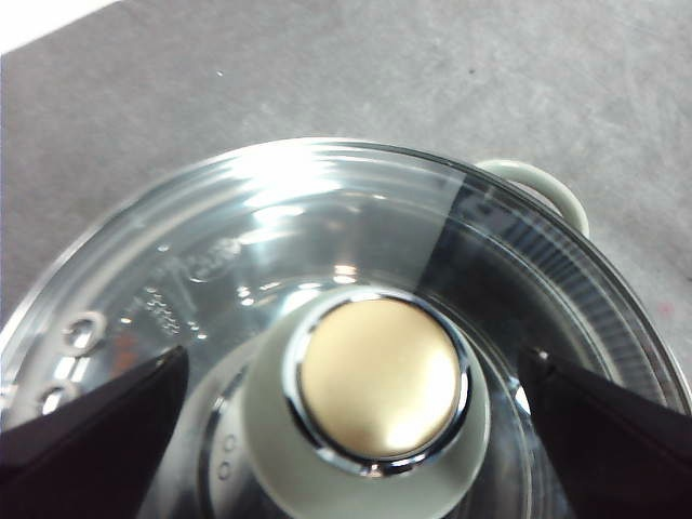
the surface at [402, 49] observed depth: 18.4 inches
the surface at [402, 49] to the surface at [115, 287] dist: 14.8 inches
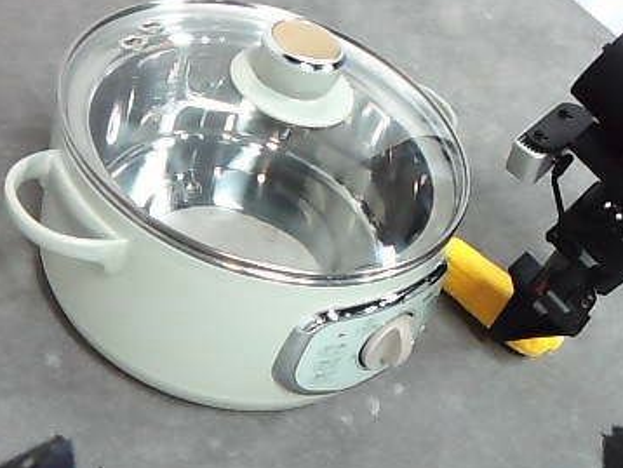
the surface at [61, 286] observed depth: 17.9 inches
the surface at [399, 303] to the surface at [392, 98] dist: 6.9 inches
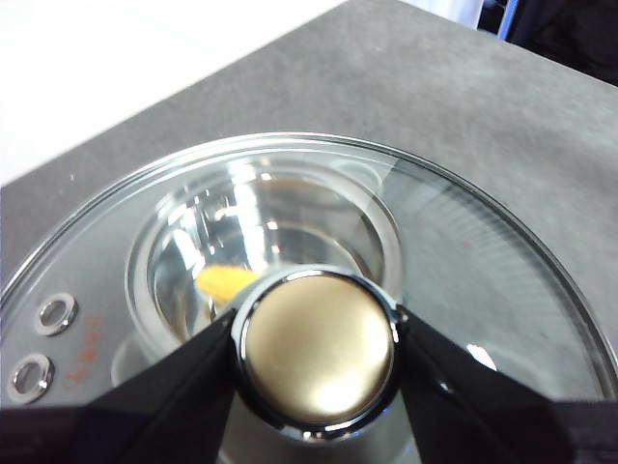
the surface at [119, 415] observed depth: 2.5 inches
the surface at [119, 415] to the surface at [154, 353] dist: 11.8 inches
